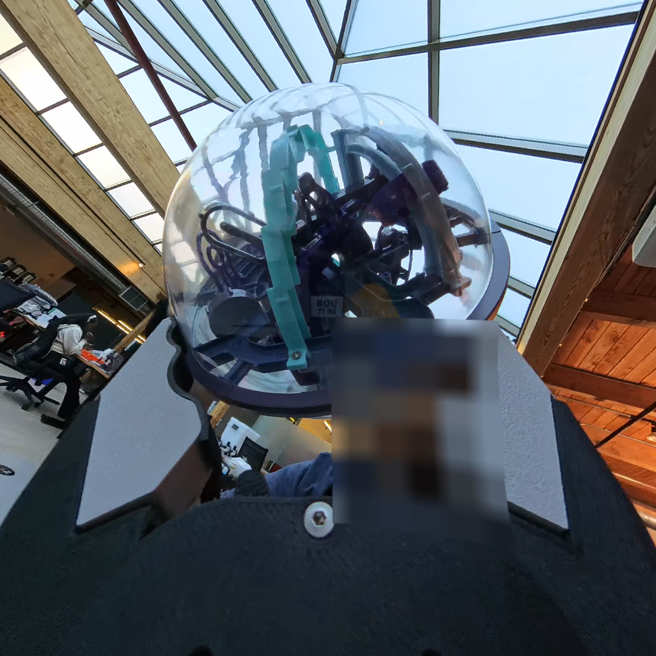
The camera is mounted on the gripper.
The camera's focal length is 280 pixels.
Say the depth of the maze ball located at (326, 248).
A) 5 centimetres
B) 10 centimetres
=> B
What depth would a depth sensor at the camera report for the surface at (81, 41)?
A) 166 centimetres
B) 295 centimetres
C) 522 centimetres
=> B
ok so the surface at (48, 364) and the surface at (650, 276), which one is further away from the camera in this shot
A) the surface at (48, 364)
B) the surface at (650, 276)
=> A
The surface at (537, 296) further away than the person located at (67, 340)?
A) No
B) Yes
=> A
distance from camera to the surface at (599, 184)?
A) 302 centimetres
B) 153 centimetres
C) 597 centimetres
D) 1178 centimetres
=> B
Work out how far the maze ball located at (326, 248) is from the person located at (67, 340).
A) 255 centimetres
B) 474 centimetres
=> B
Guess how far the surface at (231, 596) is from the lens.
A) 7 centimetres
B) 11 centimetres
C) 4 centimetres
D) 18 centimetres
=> C
